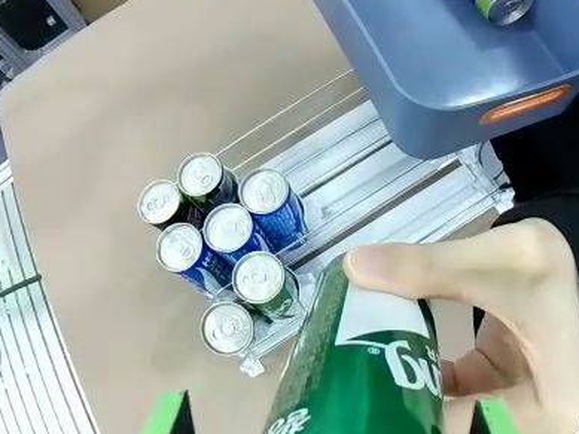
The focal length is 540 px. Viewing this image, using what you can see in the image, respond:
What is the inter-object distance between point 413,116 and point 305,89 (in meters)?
0.39

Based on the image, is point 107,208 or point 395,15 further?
point 107,208

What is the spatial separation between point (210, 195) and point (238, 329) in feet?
0.52

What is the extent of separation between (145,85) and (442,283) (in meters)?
0.72

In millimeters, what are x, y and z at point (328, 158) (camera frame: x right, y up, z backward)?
(49, 76, -687)

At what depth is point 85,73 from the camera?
844 mm

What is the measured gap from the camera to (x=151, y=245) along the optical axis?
706 mm

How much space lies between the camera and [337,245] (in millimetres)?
642

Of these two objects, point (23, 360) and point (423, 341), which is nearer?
point (423, 341)

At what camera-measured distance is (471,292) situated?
0.18 metres

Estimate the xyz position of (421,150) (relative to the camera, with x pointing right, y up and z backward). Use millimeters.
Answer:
(106, 54, -420)

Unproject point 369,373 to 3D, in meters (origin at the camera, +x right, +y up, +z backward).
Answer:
(0.019, -0.038, -0.124)

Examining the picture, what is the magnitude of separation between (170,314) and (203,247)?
0.584ft

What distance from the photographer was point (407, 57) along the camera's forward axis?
18.18 inches

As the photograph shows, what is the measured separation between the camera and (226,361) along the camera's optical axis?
24.78 inches

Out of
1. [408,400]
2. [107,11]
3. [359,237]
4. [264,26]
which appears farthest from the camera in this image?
[107,11]

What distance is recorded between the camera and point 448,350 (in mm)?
578

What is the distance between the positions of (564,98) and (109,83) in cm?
68.4

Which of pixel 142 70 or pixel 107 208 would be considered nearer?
pixel 107 208

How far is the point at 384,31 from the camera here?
1.555ft

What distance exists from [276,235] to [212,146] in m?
0.21

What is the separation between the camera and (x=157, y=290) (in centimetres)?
68.1

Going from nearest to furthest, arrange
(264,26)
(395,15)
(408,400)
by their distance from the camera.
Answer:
(408,400) → (395,15) → (264,26)
